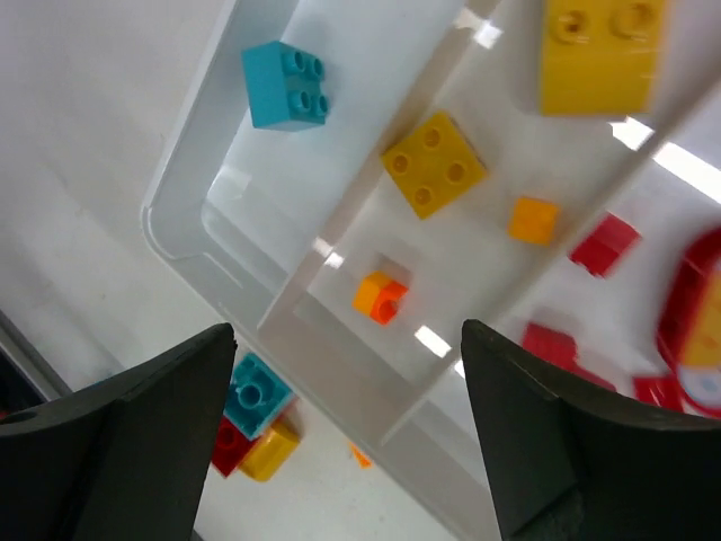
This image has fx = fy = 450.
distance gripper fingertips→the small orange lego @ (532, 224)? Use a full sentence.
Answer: Measured from the fingertips, the small orange lego @ (532, 224) is 3.4 inches away.
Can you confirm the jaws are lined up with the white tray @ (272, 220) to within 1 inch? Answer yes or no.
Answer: no
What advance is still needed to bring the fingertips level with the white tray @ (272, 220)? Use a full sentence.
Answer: Only counting the approach direction, the white tray @ (272, 220) is forward of the fingertip plane by 3.7 inches.
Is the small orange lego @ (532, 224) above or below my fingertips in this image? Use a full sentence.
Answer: The small orange lego @ (532, 224) appears above the fingertips in the image.
